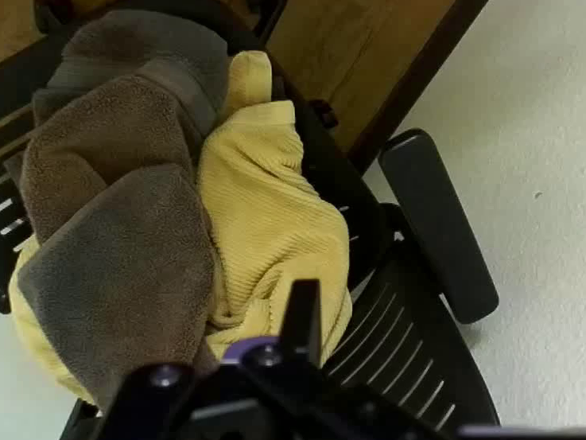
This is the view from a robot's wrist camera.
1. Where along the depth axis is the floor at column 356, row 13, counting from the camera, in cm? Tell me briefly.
Around 123.4 cm.
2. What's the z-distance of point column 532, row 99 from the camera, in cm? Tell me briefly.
Close to 88.8 cm.
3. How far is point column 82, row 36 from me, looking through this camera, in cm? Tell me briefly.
About 63.3 cm from the camera.
